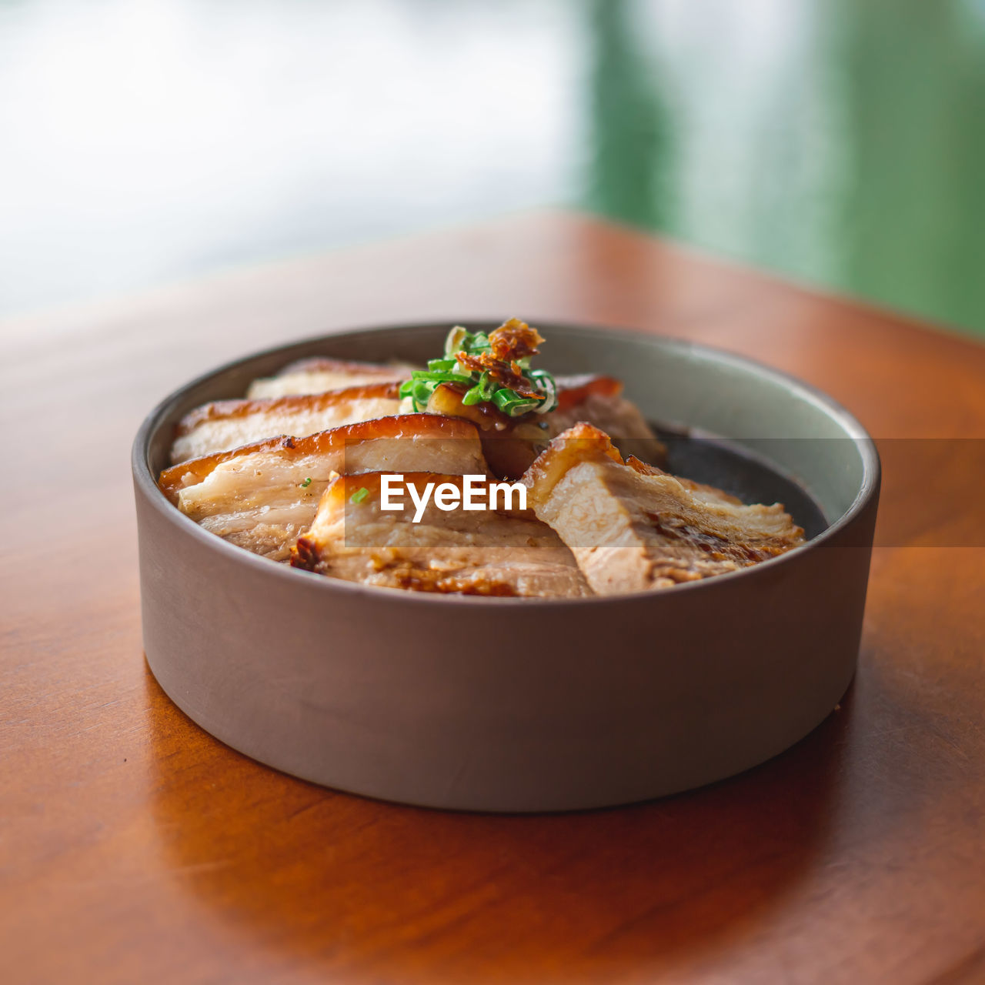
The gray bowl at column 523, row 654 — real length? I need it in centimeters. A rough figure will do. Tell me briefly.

Approximately 15 cm.

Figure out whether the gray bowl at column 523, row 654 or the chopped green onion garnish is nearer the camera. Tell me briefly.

The gray bowl, I think.

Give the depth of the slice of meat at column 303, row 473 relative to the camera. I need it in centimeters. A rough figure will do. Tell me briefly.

42 cm, roughly.

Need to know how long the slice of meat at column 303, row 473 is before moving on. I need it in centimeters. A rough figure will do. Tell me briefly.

About 7 cm, I think.

